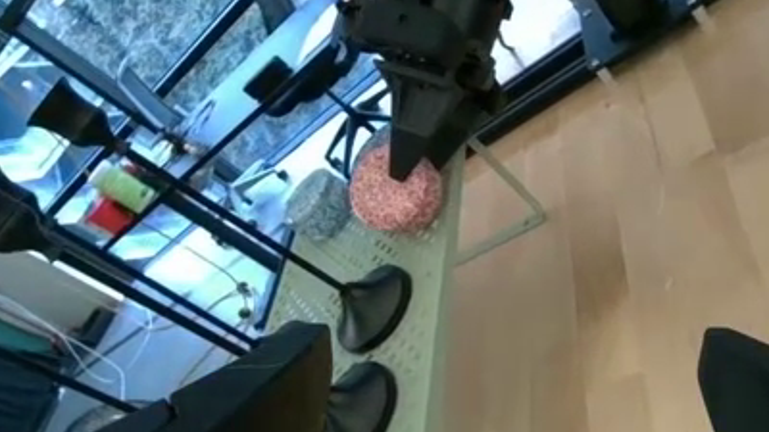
> How far would the fingers have to move in a straight line to touch the black candle stick holder located at (375, 298)? Round it.
0.33 m
> Estimate the distance between the fingertips and the small pink woven ball. Round it.
0.33 m
